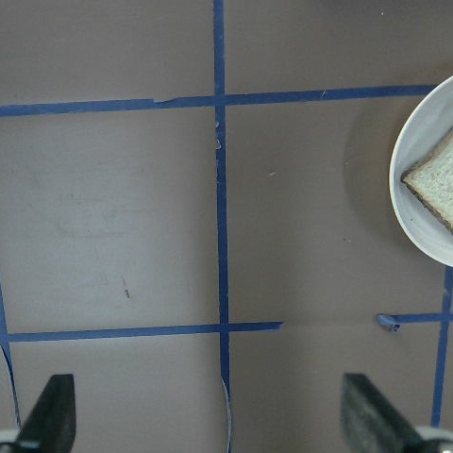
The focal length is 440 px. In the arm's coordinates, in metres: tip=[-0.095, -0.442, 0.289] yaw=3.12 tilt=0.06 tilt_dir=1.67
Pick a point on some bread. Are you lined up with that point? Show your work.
Bread: at (437, 179)
Going straight down, the gripper lands at: (182, 234)
Error right in the image ≈ 0.247 m
Error up in the image ≈ 0.053 m
Image right, in the arm's axes = (cos(yaw), sin(yaw)) = (cos(3.12), sin(3.12)) = (-1.000, 0.022)
Image up, in the arm's axes = (-sin(yaw), cos(yaw)) = (-0.022, -1.000)
Move = error right · image right + error up · image up = 0.247 · (-1.000, 0.022) + 0.053 · (-0.022, -1.000) = (-0.248, -0.048) m
Goal = tip + move = (-0.095, -0.442) + (-0.248, -0.048) = (-0.343, -0.490) m
Distance to move = √((-0.248)² + (-0.048)²) = 0.253 m
Lined up (within 0.02 m)? 0.253 ≥ 0.02, so no
